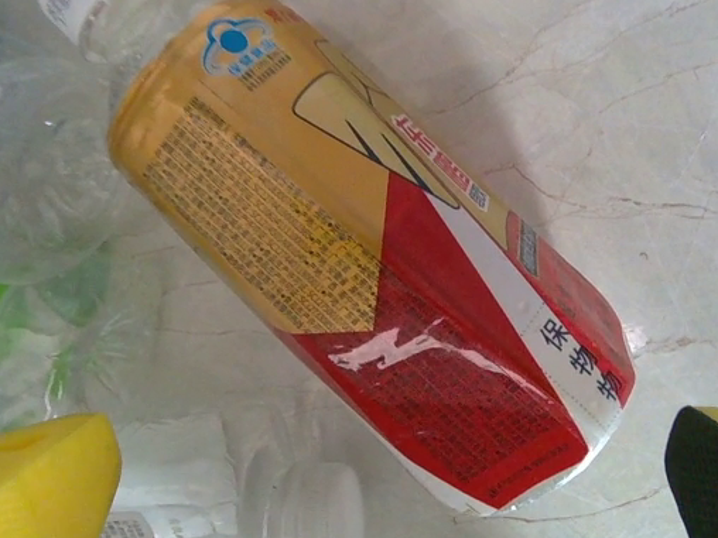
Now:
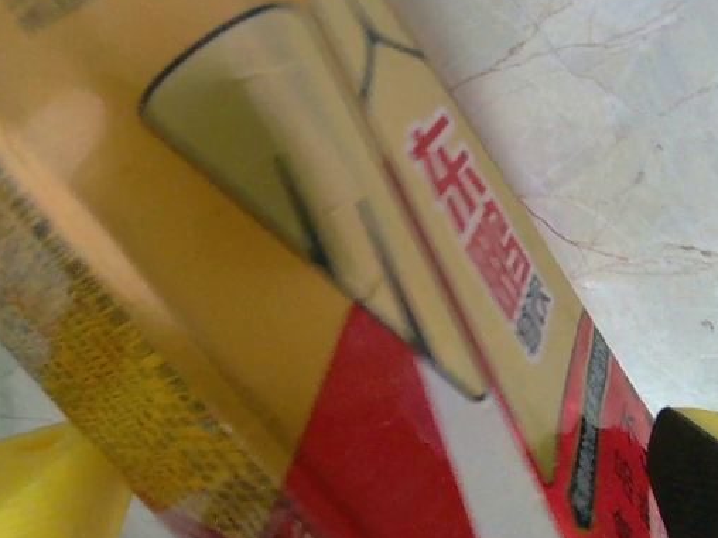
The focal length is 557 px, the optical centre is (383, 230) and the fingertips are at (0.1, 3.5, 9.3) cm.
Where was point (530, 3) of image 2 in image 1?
[518, 46]
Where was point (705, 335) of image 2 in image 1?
[643, 263]
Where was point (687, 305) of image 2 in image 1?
[628, 241]
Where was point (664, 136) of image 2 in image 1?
[603, 125]
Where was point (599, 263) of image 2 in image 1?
[568, 210]
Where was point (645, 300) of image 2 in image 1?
[600, 237]
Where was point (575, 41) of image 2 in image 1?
[545, 68]
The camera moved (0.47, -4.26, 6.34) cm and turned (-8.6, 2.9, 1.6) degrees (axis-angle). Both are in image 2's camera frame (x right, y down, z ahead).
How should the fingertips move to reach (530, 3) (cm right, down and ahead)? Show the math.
Match in image 1: (518, 46)
Lens distortion: small
Corrected for the turn = (518, 46) rotated by (8.6, -2.9, -1.6) degrees = (489, -53)
Shift in y = -53 - 3 = -56 px
Pixels from centre = -53 - 230 = -283 px
Depth = (focal length · move down - pixels from centre · move ahead) / shift = (557 · (-4.26) - (-283) · 6.34) / (-56) = (-2372.82 - (-1794.22)) / (-56) = -578.6 / (-56) = 10.3 cm
Right of the camera = (x - centre x) · depth / focal length = (530 - 383) · 10.3 / 557 = 2.7 cm
Down from the camera = (y - centre y) · depth / focal length = (3 - 230) · 10.3 / 557 = -4.2 cm
Offset = (right, down, depth) - fingertips = (2.7, -4.2, 10.3) - (0.1, 3.5, 9.3) = (2.6, -7.7, 1.0) cm
Between the fingers? no
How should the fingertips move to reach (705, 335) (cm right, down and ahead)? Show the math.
Match in image 1: (643, 263)
Lens distortion: small
Corrected for the turn = (643, 263) rotated by (8.6, -2.9, -1.6) degrees = (610, 173)
Shift in y = 173 - 335 = -162 px
Pixels from centre = 173 - 230 = -57 px
Depth = (focal length · move down - pixels from centre · move ahead) / shift = (557 · (-4.26) - (-57) · 6.34) / (-162) = (-2372.82 - (-361.38)) / (-162) = -2011.44 / (-162) = 12.4 cm
Right of the camera = (x - centre x) · depth / focal length = (705 - 383) · 12.4 / 557 = 7.2 cm
Down from the camera = (y - centre y) · depth / focal length = (335 - 230) · 12.4 / 557 = 2.3 cm
Offset = (right, down, depth) - fingertips = (7.2, 2.3, 12.4) - (0.1, 3.5, 9.3) = (7.1, -1.2, 3.1) cm
Between the fingers? no
